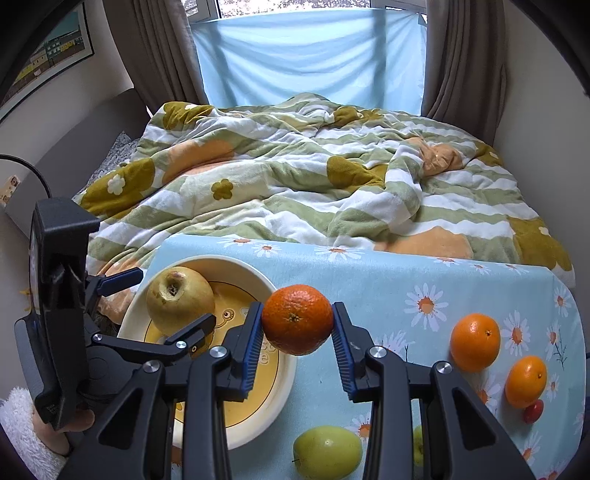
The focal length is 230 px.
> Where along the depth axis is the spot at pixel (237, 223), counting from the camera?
558 mm.
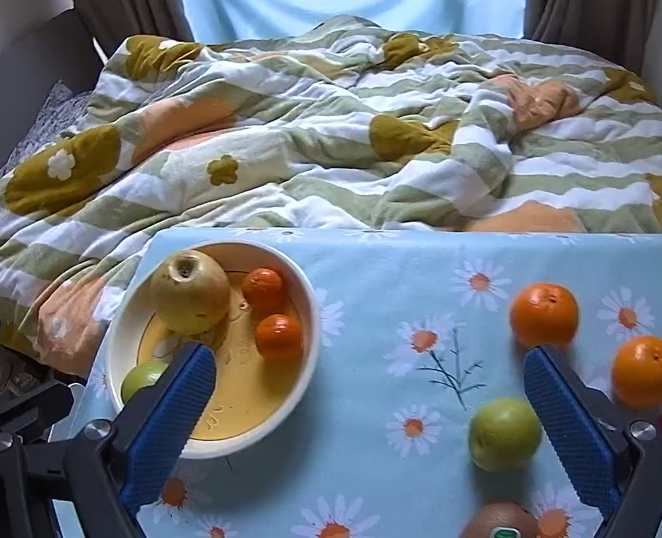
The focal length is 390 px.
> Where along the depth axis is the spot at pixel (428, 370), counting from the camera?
290 mm.
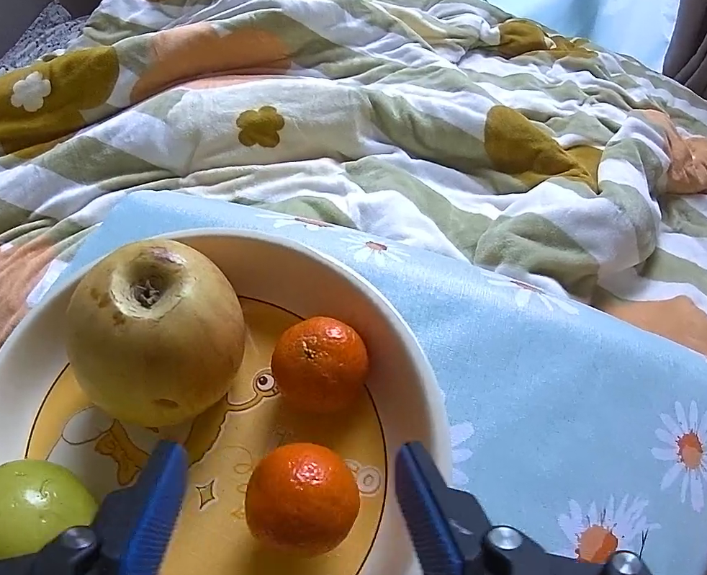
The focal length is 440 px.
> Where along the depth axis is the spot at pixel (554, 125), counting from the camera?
625 mm.
